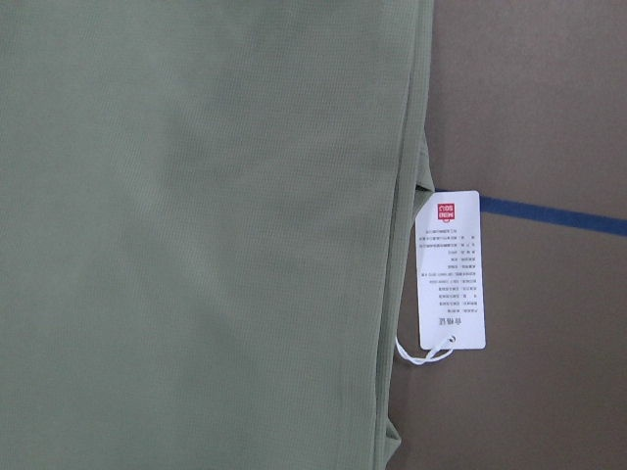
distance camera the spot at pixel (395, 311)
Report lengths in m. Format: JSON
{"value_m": 0.28}
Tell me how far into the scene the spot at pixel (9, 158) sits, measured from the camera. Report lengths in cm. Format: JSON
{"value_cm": 32}
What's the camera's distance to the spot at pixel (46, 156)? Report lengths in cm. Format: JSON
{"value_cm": 31}
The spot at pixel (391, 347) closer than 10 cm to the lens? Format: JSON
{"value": false}
